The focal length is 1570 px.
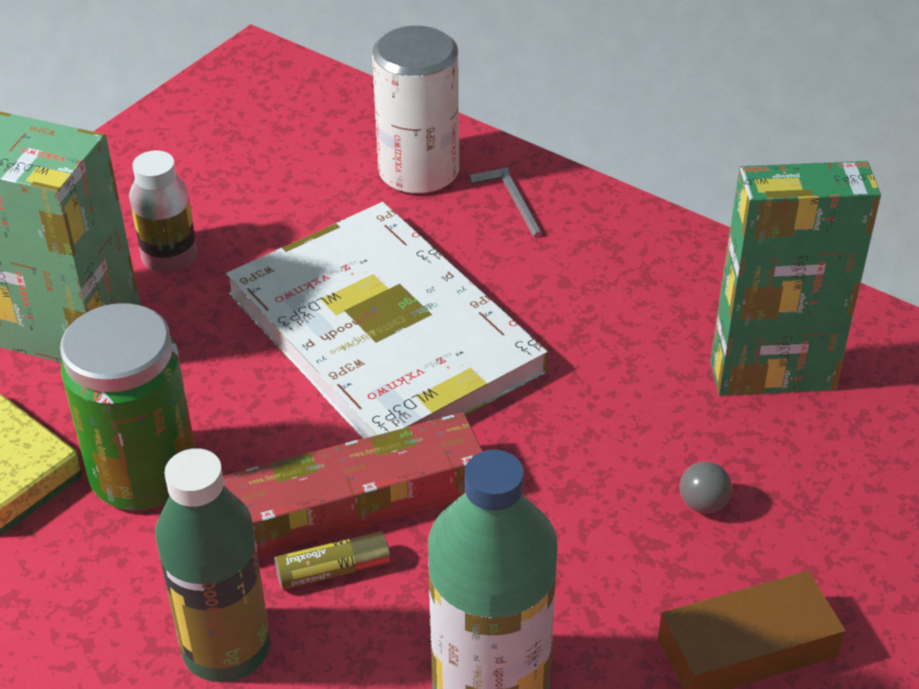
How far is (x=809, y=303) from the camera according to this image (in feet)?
3.44

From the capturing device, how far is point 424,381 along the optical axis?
1.09 m

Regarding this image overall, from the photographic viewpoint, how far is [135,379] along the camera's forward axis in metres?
0.95

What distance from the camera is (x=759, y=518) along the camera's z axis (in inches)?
40.46

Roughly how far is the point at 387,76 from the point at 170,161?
6.96 inches

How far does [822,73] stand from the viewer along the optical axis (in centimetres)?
274.2

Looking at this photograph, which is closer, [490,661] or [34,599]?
[490,661]

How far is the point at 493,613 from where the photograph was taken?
83.1cm

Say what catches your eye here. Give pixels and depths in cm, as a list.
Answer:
- hex key (513, 194): 126.0 cm

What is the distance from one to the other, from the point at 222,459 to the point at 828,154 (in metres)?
1.74

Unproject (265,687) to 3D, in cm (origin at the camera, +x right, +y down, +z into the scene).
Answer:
(-11.6, 20.5, 93.7)

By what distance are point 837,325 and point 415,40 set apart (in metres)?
0.39

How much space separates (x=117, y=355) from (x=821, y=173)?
45.6 centimetres

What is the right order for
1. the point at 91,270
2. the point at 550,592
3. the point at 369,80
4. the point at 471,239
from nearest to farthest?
1. the point at 550,592
2. the point at 91,270
3. the point at 471,239
4. the point at 369,80

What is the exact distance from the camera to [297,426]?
1088 mm

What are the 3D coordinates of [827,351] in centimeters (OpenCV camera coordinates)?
(25.4, 0.5, 108.1)

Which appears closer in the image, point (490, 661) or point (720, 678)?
point (490, 661)

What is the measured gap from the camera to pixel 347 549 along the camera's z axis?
98.5 cm
